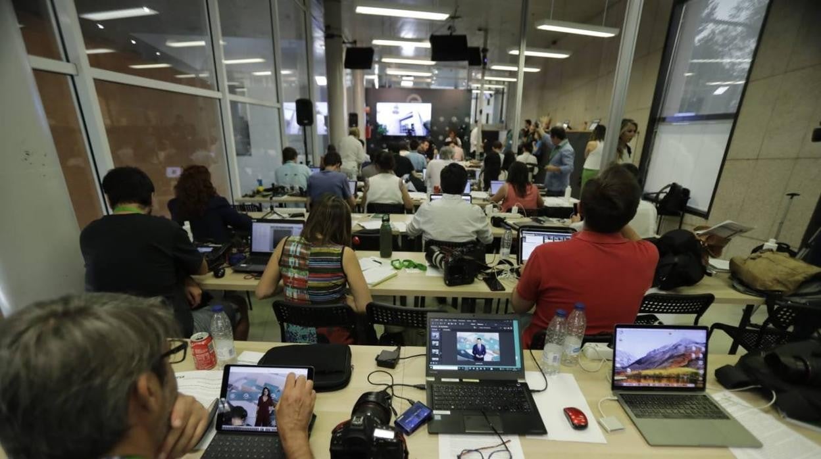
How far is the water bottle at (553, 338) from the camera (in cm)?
138.6
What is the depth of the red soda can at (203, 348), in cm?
134.0
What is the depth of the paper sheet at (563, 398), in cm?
121.4
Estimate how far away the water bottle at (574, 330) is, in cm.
145.2
